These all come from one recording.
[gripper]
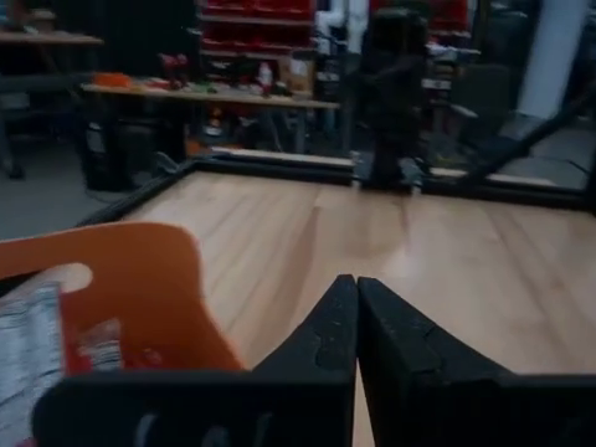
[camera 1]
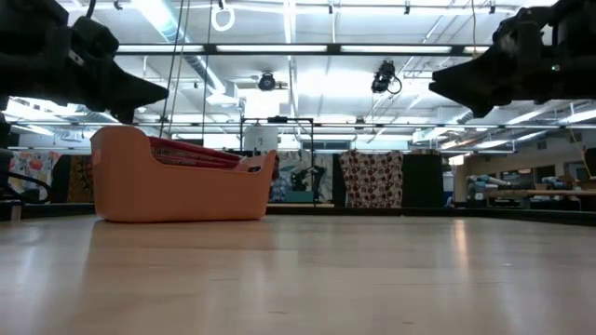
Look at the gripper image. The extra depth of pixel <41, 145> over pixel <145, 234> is 3.417 m.
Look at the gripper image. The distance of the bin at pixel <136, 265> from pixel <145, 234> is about 0.024 m.
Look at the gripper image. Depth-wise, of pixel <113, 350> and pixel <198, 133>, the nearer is pixel <113, 350>.
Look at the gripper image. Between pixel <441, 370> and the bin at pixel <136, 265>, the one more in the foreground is pixel <441, 370>.
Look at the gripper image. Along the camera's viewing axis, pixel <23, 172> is 2.990 m out.
